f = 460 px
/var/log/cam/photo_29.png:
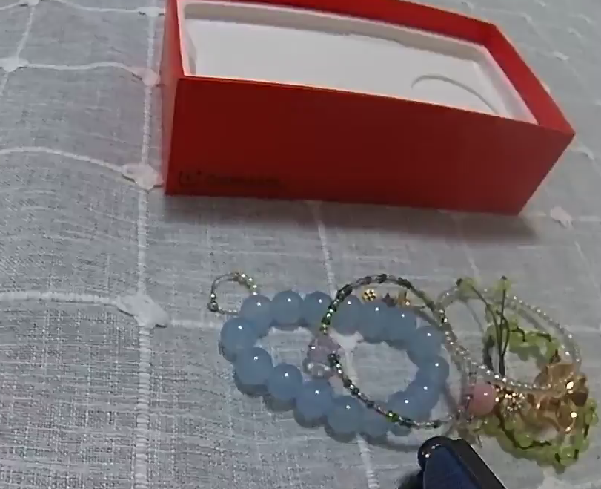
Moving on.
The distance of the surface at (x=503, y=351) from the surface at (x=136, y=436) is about 0.15 m.
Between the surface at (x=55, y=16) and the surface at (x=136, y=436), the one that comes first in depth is the surface at (x=136, y=436).
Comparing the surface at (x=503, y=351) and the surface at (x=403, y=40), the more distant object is the surface at (x=403, y=40).
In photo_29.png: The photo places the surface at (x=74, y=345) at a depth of 0.16 m.
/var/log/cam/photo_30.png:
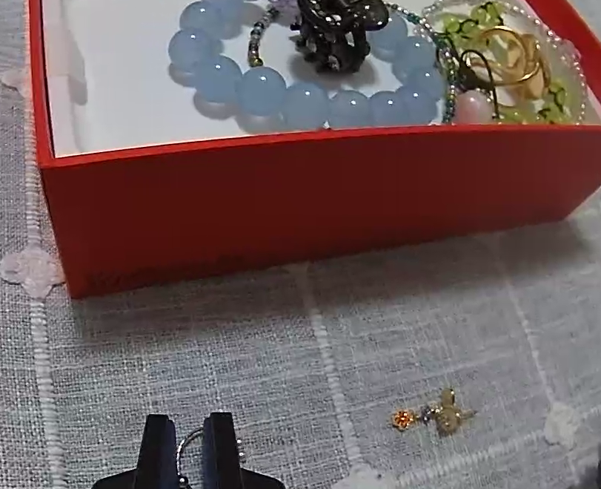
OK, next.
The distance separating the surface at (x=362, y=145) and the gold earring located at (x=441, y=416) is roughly 0.08 m.
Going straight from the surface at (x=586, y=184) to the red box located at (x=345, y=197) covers 0.10 m.
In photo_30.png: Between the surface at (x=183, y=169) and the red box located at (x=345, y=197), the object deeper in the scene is the red box located at (x=345, y=197).
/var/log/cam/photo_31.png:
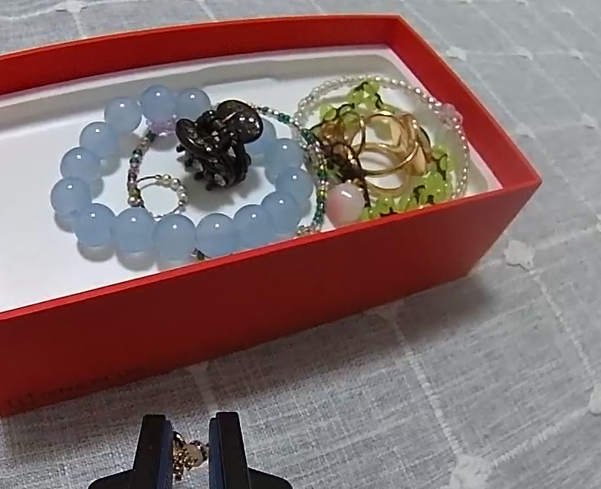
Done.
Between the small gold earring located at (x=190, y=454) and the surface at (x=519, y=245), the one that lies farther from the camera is the surface at (x=519, y=245).
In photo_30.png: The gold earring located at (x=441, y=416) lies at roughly 0.14 m from the camera.
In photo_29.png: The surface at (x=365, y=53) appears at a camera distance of 0.25 m.
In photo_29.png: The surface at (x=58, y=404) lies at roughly 0.14 m from the camera.
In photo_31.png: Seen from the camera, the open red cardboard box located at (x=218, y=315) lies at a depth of 0.14 m.
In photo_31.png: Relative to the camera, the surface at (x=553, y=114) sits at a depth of 0.31 m.
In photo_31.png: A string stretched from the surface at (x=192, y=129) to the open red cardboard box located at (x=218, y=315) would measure 0.05 m.
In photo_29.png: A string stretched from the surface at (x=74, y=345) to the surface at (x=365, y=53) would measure 0.19 m.
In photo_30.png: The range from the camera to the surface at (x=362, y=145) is 0.11 m.
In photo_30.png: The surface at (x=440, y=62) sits 0.15 m from the camera.
